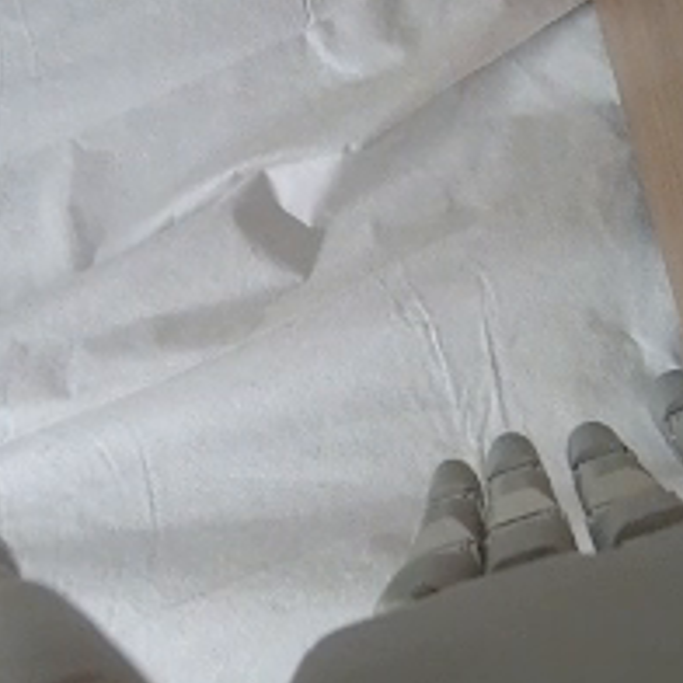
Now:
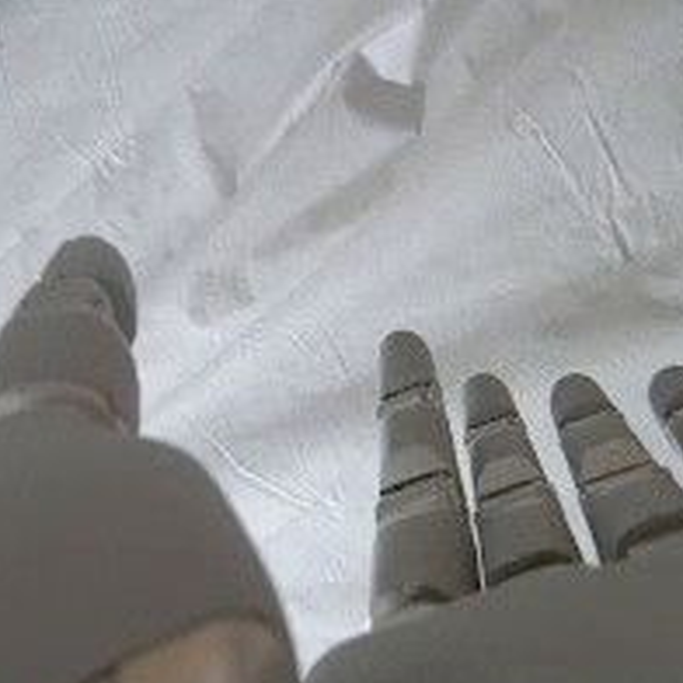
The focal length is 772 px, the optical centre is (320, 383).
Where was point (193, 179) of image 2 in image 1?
[48, 239]
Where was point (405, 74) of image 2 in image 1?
[307, 214]
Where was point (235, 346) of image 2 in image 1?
[33, 440]
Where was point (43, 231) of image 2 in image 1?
out of view
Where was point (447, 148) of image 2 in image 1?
[330, 307]
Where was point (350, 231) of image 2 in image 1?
[200, 358]
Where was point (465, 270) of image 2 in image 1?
[314, 445]
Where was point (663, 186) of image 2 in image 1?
[543, 430]
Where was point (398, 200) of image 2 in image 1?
[263, 344]
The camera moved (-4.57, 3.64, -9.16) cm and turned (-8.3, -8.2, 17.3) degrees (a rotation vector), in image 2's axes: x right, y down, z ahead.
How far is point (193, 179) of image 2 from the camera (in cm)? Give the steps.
Match in image 1: (48, 239)
Lens distortion: small, but non-square pixels can throw off triangulation
Depth by eye: about 71.4 cm
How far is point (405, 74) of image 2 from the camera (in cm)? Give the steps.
Match in image 1: (307, 214)
Lens distortion: small, but non-square pixels can throw off triangulation
Depth by eye: about 62.6 cm
